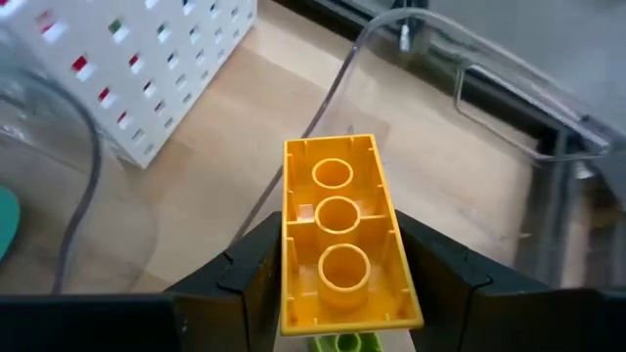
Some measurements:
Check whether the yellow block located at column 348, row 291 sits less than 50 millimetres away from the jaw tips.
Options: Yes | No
Yes
